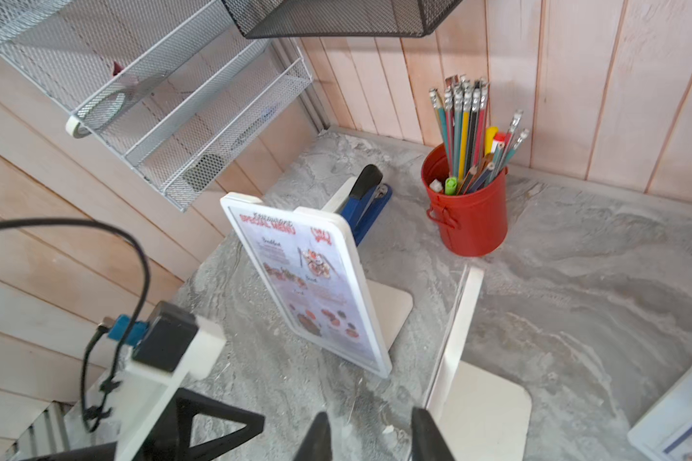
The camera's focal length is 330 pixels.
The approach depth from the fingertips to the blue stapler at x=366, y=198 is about 432 millimeters.
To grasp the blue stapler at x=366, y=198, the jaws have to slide left.
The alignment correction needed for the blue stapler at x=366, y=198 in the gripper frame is 18 millimeters to the left and 83 millimeters down.
